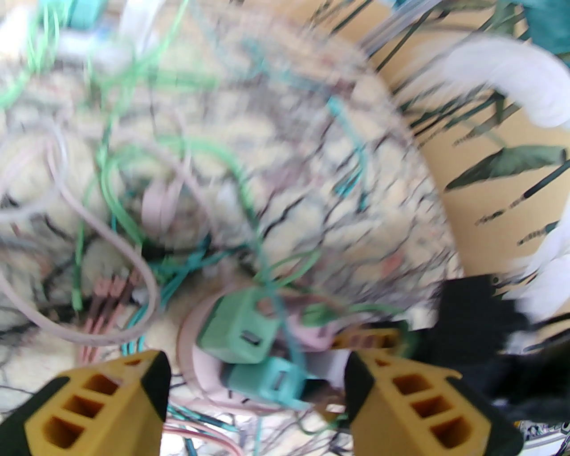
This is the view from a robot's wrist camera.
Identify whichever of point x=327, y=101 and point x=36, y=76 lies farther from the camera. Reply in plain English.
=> Point x=327, y=101, it's more distant.
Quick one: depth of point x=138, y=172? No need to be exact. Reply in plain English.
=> Maybe 22cm.
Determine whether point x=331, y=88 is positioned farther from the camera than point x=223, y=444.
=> yep
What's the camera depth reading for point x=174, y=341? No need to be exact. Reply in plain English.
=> 20cm, roughly.
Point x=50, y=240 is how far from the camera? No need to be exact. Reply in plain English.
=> 17cm.
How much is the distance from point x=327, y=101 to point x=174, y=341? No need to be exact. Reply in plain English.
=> About 39cm, straight-line.
